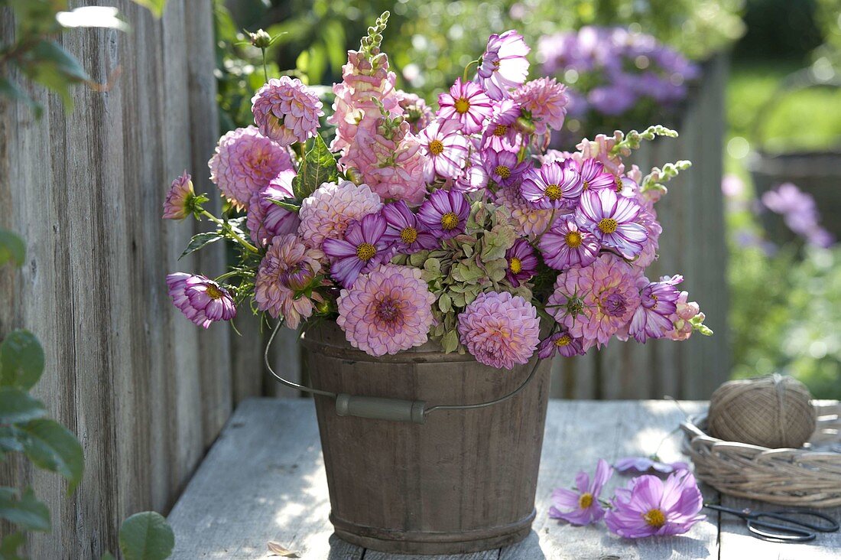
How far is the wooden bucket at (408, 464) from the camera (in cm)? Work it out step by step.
Opposite edges: (308, 379), (550, 379)
Physical size across the line of sight: about 24.7 cm
Size in pixels = 550 - 308 = 242 px
Focal length: about 2110 px
Distance from the camera = focal length * physical size / size in pixels = 2110 * 24.7 / 242 = 215.4 cm
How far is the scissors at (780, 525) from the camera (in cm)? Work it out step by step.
Opposite edges: (704, 508), (830, 516)
Physical size across the line of sight: about 13.4 cm
Size in pixels = sqrt((830 - 704)^2 + (516 - 508)^2) = 126 px
Distance from the camera = focal length * physical size / size in pixels = 2110 * 13.4 / 126 = 224.4 cm
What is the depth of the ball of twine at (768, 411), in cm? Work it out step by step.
Opposite edges: (706, 416), (817, 416)
Physical size across the line of sight: about 12.3 cm
Size in pixels = 817 - 706 = 111 px
Distance from the camera = focal length * physical size / size in pixels = 2110 * 12.3 / 111 = 233.8 cm
